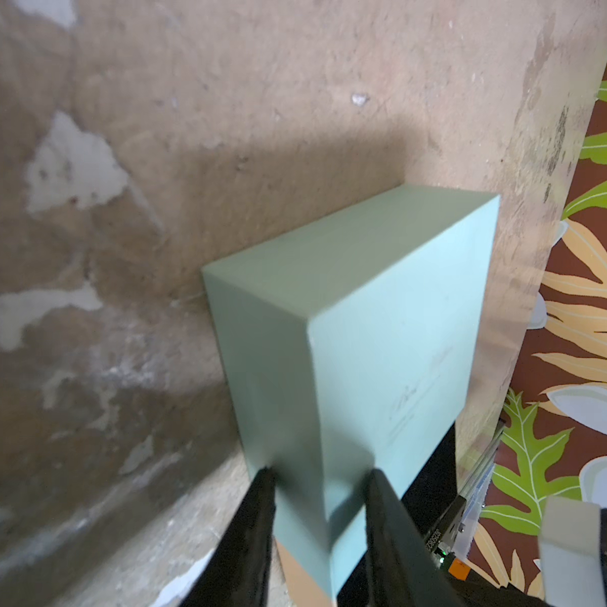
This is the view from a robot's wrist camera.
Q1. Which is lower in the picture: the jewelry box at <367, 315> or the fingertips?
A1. In the picture, the fingertips appear lower than the jewelry box at <367, 315>.

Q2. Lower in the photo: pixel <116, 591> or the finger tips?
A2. Pixel <116, 591> is lower in the photo.

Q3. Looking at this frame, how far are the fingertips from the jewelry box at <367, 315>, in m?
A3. I estimate 0.054 meters.

